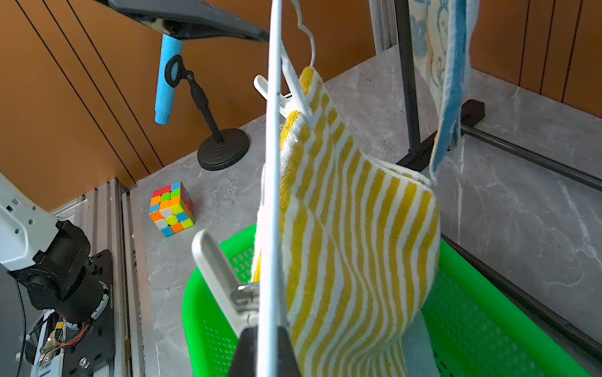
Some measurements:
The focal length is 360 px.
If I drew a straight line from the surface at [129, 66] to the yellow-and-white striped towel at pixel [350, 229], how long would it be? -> Approximately 61.4 centimetres.
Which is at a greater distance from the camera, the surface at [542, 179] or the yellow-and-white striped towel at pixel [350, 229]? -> The more distant is the surface at [542, 179].
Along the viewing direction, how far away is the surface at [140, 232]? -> Around 64.6 centimetres.
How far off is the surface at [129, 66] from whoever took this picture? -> Somewhere near 67.3 centimetres.
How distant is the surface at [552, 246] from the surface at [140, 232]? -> Roughly 61.2 centimetres.
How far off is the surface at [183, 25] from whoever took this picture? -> Estimated at 20.6 centimetres.
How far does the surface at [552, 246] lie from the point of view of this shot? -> I'd estimate 46.2 centimetres.
